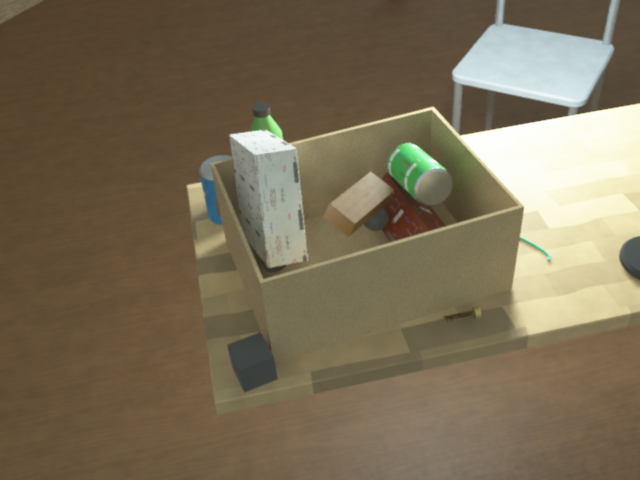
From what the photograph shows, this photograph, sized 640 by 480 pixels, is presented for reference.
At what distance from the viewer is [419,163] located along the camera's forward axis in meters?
1.176

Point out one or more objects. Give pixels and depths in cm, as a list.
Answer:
- block (358, 204): 115.9 cm
- can (419, 174): 115.6 cm

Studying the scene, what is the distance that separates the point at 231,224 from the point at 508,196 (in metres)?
0.422

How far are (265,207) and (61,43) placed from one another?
10.489ft

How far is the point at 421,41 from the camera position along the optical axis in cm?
359.2

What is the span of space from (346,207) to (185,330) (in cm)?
126.7

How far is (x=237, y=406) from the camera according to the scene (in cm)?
107.3

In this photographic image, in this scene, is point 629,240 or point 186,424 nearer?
point 629,240

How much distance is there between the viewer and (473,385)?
2.059 m

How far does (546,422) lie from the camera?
6.415ft

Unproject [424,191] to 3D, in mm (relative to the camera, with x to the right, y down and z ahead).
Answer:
(164, -76, 1162)

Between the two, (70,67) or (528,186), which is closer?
(528,186)

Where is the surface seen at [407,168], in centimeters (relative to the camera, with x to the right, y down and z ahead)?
(14.1, -11.5, 118.9)

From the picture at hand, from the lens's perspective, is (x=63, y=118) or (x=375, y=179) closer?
(x=375, y=179)

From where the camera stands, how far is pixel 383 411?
2014mm

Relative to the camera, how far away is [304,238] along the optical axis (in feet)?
3.574

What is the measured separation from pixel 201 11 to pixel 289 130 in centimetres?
132.1

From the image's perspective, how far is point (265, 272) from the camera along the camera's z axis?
49.13 inches
